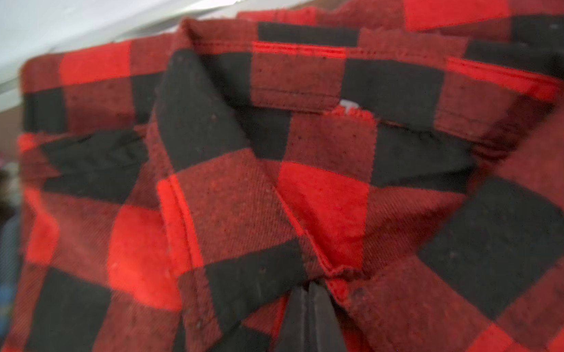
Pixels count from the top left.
what is distance of pixel (x=138, y=278) to the camera
Report lengths in inches. Answer: Pixel (x=138, y=278) sits 3.9 inches from the camera.
Quick sanity check: pixel (x=546, y=160) more than 1.9 inches out from the camera? (Y/N) Answer: Y.
I'd like the distance from the camera to pixel (x=34, y=340). Report lengths in inches. Answer: Relative to the camera, pixel (x=34, y=340) sits at a depth of 4.0 inches.
If I'm looking through this camera, how far away is pixel (x=59, y=200)? Report lengths in inches. Answer: The distance between the lens and pixel (x=59, y=200) is 4.2 inches.
What depth does the camera see pixel (x=252, y=254) at? Report lengths in inches. Answer: The image puts pixel (x=252, y=254) at a depth of 3.8 inches.
distance from camera to pixel (x=207, y=275)? Report lengths in inches. Answer: The camera is separated from pixel (x=207, y=275) by 3.8 inches.
What is the depth value of pixel (x=90, y=150)? Report lengths in inches. Answer: The depth at pixel (x=90, y=150) is 4.3 inches.
